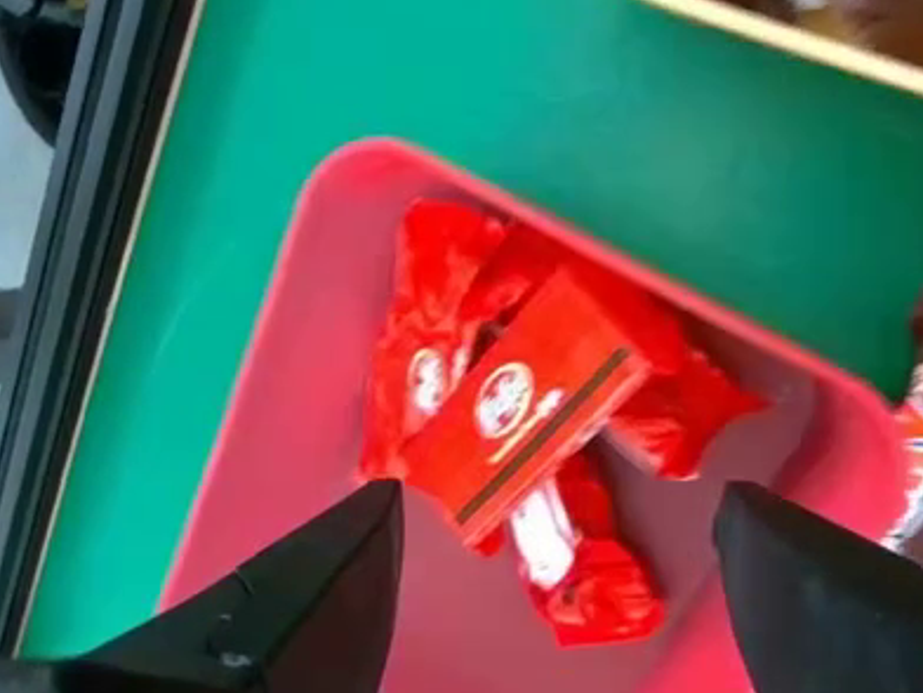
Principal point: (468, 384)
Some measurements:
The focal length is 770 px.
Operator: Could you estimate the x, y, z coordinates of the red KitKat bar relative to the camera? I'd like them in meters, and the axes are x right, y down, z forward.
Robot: (0.022, -0.004, 0.174)
